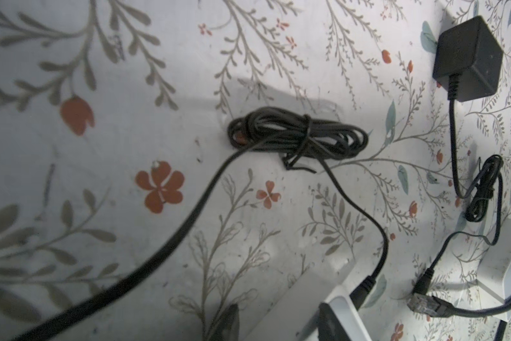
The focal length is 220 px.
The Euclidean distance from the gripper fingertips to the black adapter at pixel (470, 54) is 20.2 centimetres.
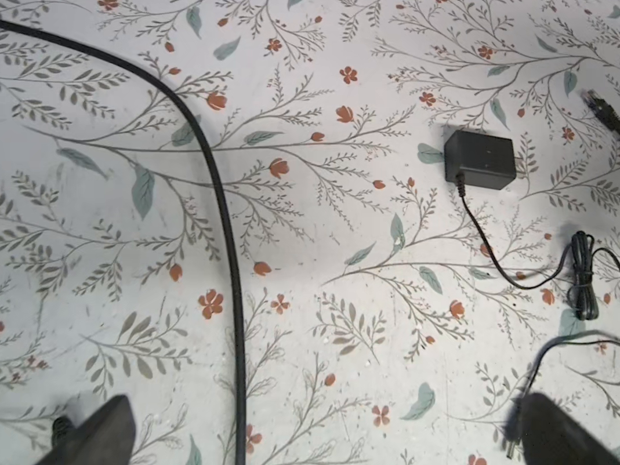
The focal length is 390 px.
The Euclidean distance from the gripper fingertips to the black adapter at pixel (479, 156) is 26.0 centimetres.
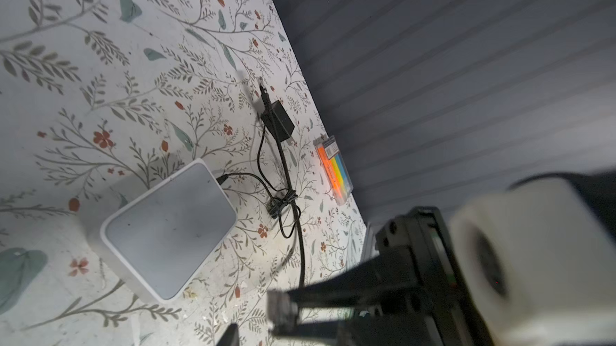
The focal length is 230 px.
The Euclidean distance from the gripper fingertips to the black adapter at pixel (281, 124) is 30.6 centimetres.
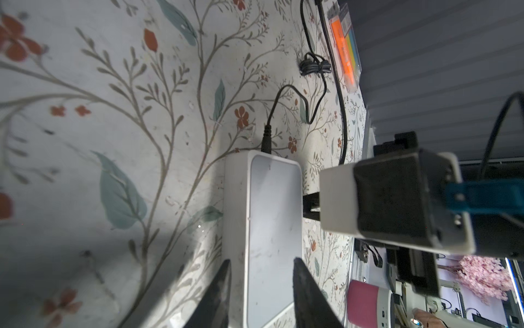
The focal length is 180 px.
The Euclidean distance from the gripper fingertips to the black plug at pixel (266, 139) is 9.0 centimetres.
